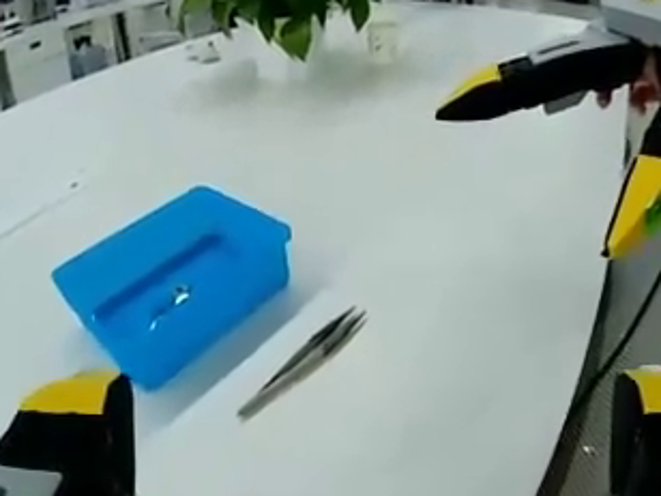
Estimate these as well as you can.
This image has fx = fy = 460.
How far from the camera would you say pixel (475, 5) is?
Approximately 1587 mm.
Distance of pixel (267, 190) from the lens?
Roughly 497 mm from the viewpoint.
Are the camera and pixel (539, 155) separated by more than 200 mm?
yes
Depth estimate for pixel (121, 166), please.
Looks like 566 mm.
Which is the more faraway one, pixel (123, 462) or pixel (35, 263)?
I'd go with pixel (35, 263).
How far back from the lens is pixel (284, 398)?
Roughly 289 mm.
need distance pixel (35, 263) to pixel (267, 190)
274 mm
